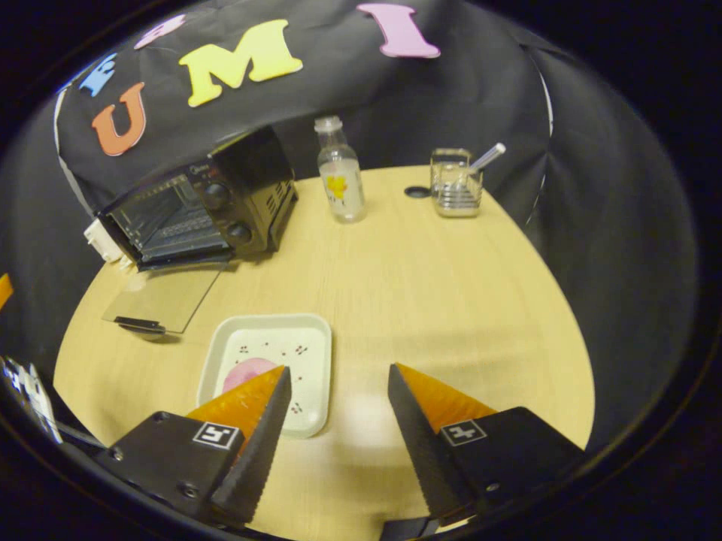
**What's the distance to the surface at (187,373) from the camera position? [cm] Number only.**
21.9

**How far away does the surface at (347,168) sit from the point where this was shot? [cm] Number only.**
32.8

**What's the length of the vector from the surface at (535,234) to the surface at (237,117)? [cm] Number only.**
109.0

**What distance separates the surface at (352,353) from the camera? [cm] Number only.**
22.9

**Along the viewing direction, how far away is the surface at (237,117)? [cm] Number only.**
48.1

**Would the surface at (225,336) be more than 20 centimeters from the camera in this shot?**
Yes

